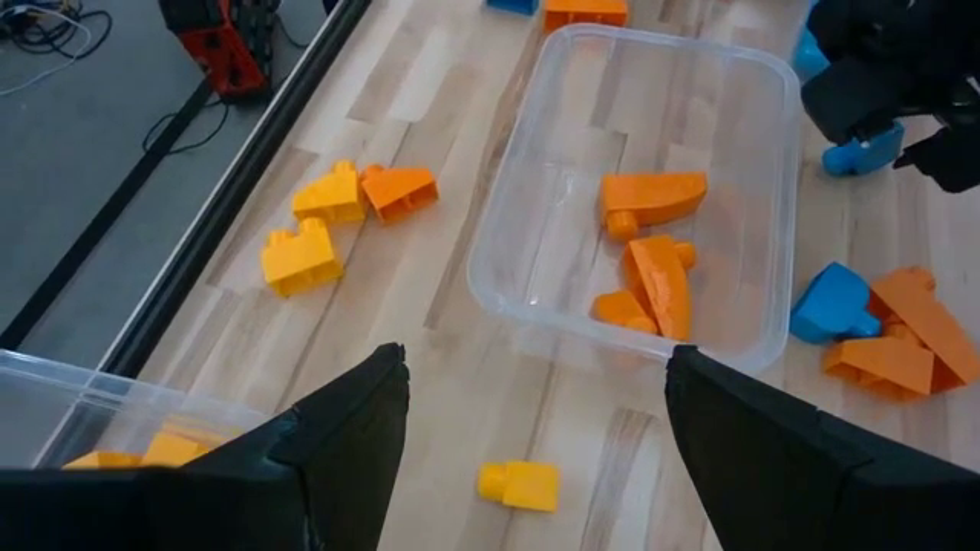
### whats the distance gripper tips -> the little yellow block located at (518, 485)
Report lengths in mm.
approximately 279 millimeters

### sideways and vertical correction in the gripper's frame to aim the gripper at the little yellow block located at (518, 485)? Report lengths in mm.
right by 6 millimeters and down by 206 millimeters

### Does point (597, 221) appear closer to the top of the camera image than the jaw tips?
yes

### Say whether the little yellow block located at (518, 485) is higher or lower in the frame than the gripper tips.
lower

